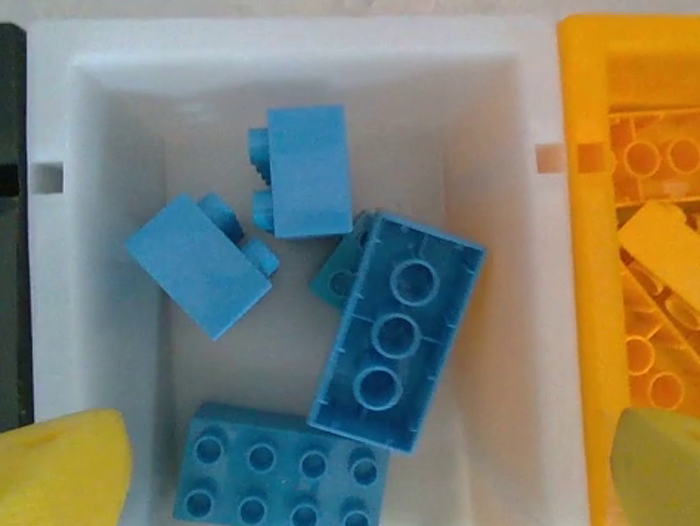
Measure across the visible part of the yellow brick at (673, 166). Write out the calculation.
Real span ≈ 2.9 cm
Opposite edges: (668, 108), (676, 201)
Span in the image = √((676 − 668)² + (201 − 108)²) = 93 px
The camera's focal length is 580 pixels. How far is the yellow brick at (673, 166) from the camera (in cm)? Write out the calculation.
Distance from the camera = focal length × real span / span in the image = 580 × 2.9 / 93 = 18.1 cm
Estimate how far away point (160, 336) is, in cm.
18.5
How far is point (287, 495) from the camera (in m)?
0.176
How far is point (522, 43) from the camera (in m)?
0.142
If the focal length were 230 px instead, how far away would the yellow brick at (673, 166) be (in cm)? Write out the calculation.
Distance from the camera = focal length × real span / span in the image = 230 × 2.9 / 93 = 7.2 cm
